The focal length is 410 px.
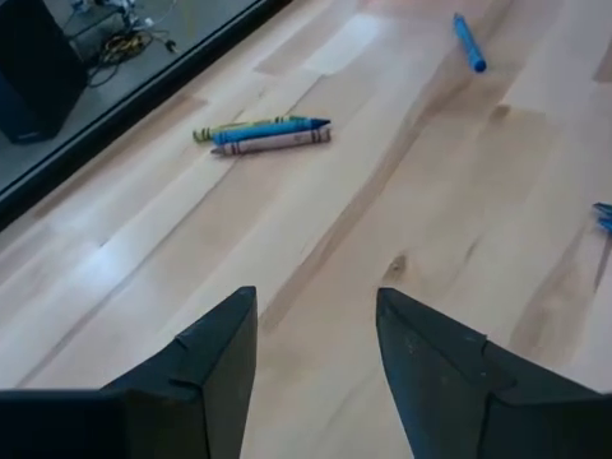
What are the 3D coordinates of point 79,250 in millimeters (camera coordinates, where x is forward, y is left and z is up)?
(278, 158, -15)

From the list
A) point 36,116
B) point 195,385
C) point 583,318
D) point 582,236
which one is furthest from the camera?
point 36,116

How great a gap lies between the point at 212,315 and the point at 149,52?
289.4 cm

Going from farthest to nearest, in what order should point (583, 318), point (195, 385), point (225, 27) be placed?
point (225, 27) > point (583, 318) > point (195, 385)

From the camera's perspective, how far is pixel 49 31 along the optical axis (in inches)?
84.78

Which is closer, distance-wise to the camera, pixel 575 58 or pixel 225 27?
pixel 575 58

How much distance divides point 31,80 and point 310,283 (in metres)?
2.352

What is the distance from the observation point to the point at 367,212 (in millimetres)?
253

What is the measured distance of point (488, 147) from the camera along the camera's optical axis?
0.885ft

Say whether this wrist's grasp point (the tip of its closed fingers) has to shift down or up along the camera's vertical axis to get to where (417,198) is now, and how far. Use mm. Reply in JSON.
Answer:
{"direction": "up", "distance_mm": 39}

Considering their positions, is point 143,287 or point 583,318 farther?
point 143,287

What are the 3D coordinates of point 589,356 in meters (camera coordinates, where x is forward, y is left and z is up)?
(0.179, -0.119, -0.053)

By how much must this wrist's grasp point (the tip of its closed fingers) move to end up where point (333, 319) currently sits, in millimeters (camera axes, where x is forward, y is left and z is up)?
(101, -10, -26)

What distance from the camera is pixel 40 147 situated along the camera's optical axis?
6.654ft

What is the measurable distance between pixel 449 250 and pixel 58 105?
2.487 meters

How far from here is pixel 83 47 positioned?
2642 millimetres

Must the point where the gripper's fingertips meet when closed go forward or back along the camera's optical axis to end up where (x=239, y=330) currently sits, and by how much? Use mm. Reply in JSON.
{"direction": "back", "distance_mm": 31}

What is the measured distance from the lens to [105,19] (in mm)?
2838

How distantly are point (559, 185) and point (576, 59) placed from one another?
13.3cm

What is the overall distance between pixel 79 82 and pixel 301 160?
2.611m

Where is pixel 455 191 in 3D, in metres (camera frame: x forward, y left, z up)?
(0.251, -0.088, 0.022)

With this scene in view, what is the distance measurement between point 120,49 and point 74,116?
0.753 metres

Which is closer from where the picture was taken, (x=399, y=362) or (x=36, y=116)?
(x=399, y=362)

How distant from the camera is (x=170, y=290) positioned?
0.241 meters

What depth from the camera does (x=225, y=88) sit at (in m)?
0.381

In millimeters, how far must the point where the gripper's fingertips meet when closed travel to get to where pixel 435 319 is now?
33

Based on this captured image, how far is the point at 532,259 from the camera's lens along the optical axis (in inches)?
8.40
